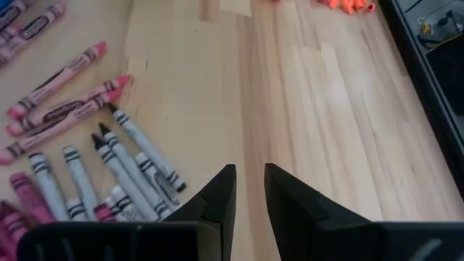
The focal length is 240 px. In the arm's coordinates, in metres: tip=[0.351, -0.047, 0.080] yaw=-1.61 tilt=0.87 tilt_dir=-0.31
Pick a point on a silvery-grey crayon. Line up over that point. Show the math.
Silvery-grey crayon: pixel (147, 146)
Going straight down, the gripper lands at: (209, 203)
Error right in the image ≈ -0.053 m
Error up in the image ≈ 0.039 m
Image right, in the arm's axes = (cos(yaw), sin(yaw)) = (cos(-1.61), sin(-1.61)) = (-0.039, -0.999)
Image up, in the arm's axes = (-sin(yaw), cos(yaw)) = (0.999, -0.039)
Move = error right * image right + error up * image up = -0.053 * (-0.039, -0.999) + 0.039 * (0.999, -0.039) = (0.041, 0.051) m
Target = tip + move = (0.351, -0.047) + (0.041, 0.051) = (0.392, 0.004) m
Length of the move = sqrt(0.041^2 + 0.051^2) = 0.065 m
Lined up before the move (within 0.02 m)? 0.065 >= 0.02, so no
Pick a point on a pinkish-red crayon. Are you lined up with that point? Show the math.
Pinkish-red crayon: pixel (34, 205)
Going straight down, the gripper lands at: (209, 203)
Error right in the image ≈ -0.111 m
Error up in the image ≈ -0.010 m
Image right, in the arm's axes = (cos(yaw), sin(yaw)) = (cos(-1.61), sin(-1.61)) = (-0.039, -0.999)
Image up, in the arm's axes = (-sin(yaw), cos(yaw)) = (0.999, -0.039)
Move = error right * image right + error up * image up = -0.111 * (-0.039, -0.999) + (-0.010) * (0.999, -0.039) = (-0.006, 0.111) m
Target = tip + move = (0.351, -0.047) + (-0.006, 0.111) = (0.345, 0.064) m
Length of the move = sqrt((-0.006)^2 + 0.111^2) = 0.111 m
Lined up (within 0.02 m)? 0.111 >= 0.02, so no
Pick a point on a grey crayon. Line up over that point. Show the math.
Grey crayon: pixel (85, 191)
Going straight down, the gripper lands at: (209, 203)
Error right in the image ≈ -0.086 m
Error up in the image ≈ 0.001 m
Image right, in the arm's axes = (cos(yaw), sin(yaw)) = (cos(-1.61), sin(-1.61)) = (-0.039, -0.999)
Image up, in the arm's axes = (-sin(yaw), cos(yaw)) = (0.999, -0.039)
Move = error right * image right + error up * image up = -0.086 * (-0.039, -0.999) + 0.001 * (0.999, -0.039) = (0.004, 0.086) m
Target = tip + move = (0.351, -0.047) + (0.004, 0.086) = (0.355, 0.039) m
Length of the move = sqrt(0.004^2 + 0.086^2) = 0.086 m
Lined up before the move (within 0.02 m)? 0.086 >= 0.02, so no
